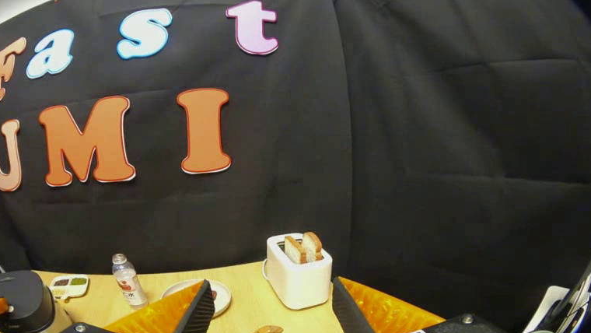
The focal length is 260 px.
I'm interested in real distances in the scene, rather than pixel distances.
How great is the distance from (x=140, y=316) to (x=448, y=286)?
0.84 m

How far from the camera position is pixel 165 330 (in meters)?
0.07

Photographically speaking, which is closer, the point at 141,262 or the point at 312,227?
the point at 141,262

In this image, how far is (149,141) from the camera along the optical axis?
69.0cm

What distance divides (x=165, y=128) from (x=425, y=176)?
839mm

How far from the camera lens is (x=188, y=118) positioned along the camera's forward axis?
734 millimetres

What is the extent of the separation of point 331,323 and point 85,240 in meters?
0.84

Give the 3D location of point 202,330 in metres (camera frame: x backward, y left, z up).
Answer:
(-0.098, 0.046, -0.098)

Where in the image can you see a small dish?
(68,285)

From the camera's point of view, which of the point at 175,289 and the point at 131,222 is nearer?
the point at 175,289

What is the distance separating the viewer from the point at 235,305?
1.816 feet

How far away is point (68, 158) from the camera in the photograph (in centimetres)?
55.9

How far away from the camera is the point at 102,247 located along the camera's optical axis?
25.01 inches

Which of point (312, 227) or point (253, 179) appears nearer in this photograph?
point (253, 179)

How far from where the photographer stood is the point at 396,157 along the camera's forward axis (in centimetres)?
80.3

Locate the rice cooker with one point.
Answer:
(19, 303)

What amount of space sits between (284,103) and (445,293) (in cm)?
92.9

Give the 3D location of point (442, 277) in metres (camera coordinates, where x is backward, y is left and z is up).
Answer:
(-0.624, -0.482, -0.392)

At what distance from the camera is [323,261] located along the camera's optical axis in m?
0.53
